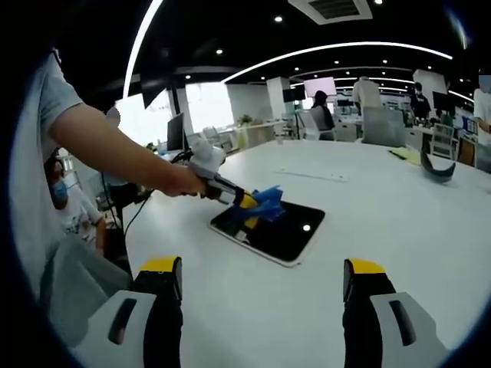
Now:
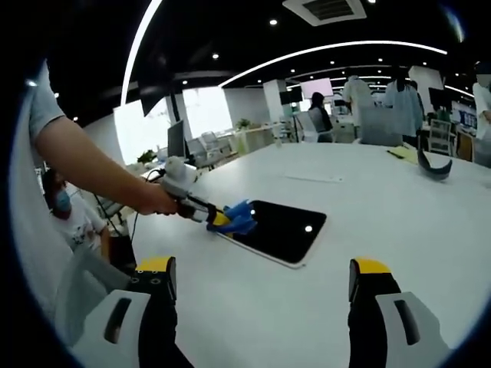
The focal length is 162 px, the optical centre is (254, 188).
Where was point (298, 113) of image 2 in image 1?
[300, 110]
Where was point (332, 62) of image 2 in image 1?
[336, 62]
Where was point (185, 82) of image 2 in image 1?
[188, 77]
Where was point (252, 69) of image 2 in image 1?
[255, 66]
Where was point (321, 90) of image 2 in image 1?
[324, 89]
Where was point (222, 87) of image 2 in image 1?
[225, 83]
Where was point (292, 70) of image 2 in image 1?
[296, 69]
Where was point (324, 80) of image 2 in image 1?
[328, 79]
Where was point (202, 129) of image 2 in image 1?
[204, 124]
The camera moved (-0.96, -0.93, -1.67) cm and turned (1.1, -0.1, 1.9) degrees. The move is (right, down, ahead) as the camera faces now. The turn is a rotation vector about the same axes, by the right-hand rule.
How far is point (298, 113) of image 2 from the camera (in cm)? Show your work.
Match in image 1: (300, 110)
Lens distortion: too large to triangulate
Depth by eye ~ 222.3 cm
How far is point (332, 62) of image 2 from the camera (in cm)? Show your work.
Match in image 1: (336, 62)
Lens distortion: too large to triangulate
Depth by eye ~ 366.4 cm
